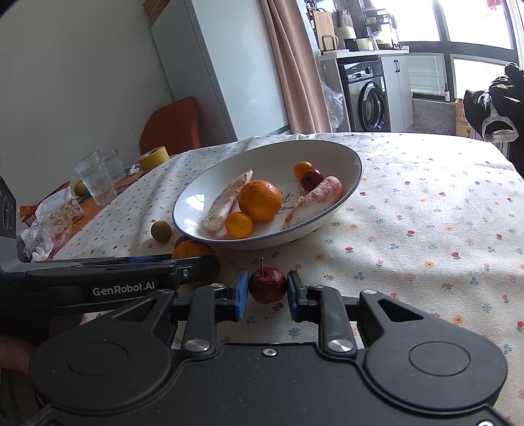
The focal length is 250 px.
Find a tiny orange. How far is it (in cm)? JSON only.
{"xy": [239, 223], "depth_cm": 21.8}
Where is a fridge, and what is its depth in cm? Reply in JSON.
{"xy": [215, 49], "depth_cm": 83.3}
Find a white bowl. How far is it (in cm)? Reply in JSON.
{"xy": [271, 163], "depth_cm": 32.4}
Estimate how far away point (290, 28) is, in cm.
94.6
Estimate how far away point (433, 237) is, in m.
0.167
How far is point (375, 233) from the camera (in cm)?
19.5
